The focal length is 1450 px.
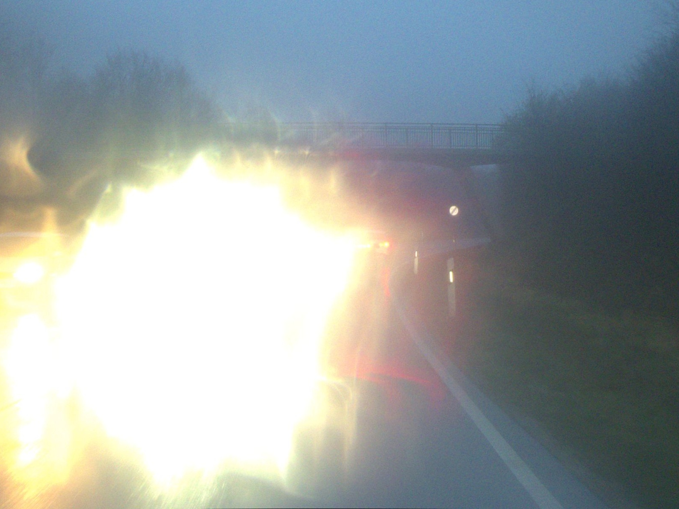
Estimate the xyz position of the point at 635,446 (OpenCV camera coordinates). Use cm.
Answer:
(216, 139, 1065)

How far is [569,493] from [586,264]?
31795 millimetres

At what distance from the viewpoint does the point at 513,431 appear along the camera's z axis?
11132 millimetres

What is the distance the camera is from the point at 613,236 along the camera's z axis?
3891cm

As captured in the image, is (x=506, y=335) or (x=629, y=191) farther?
(x=629, y=191)

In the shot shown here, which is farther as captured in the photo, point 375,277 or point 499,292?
point 375,277

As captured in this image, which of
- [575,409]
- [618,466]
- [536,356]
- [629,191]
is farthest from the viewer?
[629,191]

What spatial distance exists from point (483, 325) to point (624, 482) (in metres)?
14.4

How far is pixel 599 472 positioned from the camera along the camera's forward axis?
9663 millimetres

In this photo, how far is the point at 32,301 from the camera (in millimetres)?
27255

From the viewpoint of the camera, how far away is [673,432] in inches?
445

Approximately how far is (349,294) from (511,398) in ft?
77.3

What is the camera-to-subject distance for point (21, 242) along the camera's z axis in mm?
27306

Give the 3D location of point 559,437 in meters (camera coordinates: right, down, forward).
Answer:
(1.71, 1.41, 11.33)

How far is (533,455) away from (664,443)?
1879mm

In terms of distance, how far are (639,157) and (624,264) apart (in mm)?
3426

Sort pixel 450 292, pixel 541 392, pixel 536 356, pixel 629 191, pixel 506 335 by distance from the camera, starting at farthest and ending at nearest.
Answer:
pixel 629 191 > pixel 450 292 > pixel 506 335 > pixel 536 356 > pixel 541 392

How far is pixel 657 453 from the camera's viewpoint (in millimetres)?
10097

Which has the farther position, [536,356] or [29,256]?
[29,256]

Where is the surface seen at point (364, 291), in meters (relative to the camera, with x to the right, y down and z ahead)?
(0.65, 0.95, 37.44)

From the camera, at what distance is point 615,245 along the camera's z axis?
128ft

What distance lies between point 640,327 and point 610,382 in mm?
8776

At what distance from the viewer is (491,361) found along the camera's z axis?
1768 centimetres
